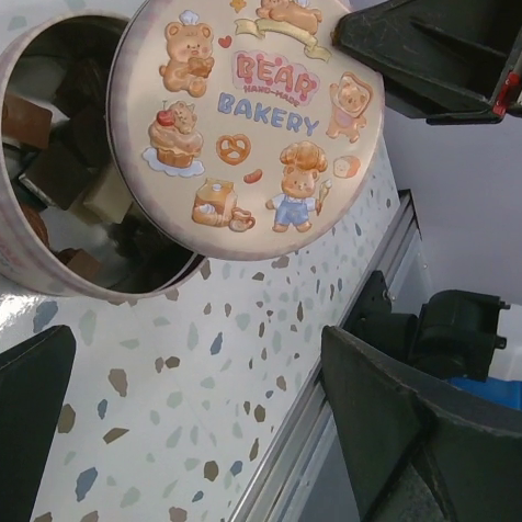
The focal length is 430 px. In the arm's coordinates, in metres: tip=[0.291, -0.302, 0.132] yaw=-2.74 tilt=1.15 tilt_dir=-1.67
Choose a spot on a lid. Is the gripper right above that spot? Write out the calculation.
Lid: pixel (245, 124)
Spot straight below the gripper: (35, 320)
Error right in the picture ≈ 0.033 m
Error up in the picture ≈ 0.086 m
Picture right, in the arm's axes = (cos(yaw), sin(yaw)) = (cos(-2.74), sin(-2.74)) = (-0.920, -0.391)
Picture up, in the arm's axes = (-sin(yaw), cos(yaw)) = (0.391, -0.920)
Move = error right × picture right + error up × picture up = 0.033 × (-0.920, -0.391) + 0.086 × (0.391, -0.920) = (0.003, -0.092) m
Goal = tip + move = (0.291, -0.302) + (0.003, -0.092) = (0.294, -0.394) m
Distance to move = √(0.003² + (-0.092)²) = 0.092 m
Lined up (within 0.02 m)? 0.092 ≥ 0.02, so no
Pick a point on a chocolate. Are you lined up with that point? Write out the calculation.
Chocolate: pixel (25, 121)
Spot straight below the gripper: (35, 320)
Error right in the picture ≈ -0.023 m
Error up in the picture ≈ 0.095 m
Picture right, in the arm's axes = (cos(yaw), sin(yaw)) = (cos(-2.74), sin(-2.74)) = (-0.920, -0.391)
Picture up, in the arm's axes = (-sin(yaw), cos(yaw)) = (0.391, -0.920)
Move = error right × picture right + error up × picture up = -0.023 × (-0.920, -0.391) + 0.095 × (0.391, -0.920) = (0.058, -0.078) m
Goal = tip + move = (0.291, -0.302) + (0.058, -0.078) = (0.349, -0.380) m
Distance to move = √(0.058² + (-0.078)²) = 0.097 m
Lined up (within 0.02 m)? 0.097 ≥ 0.02, so no
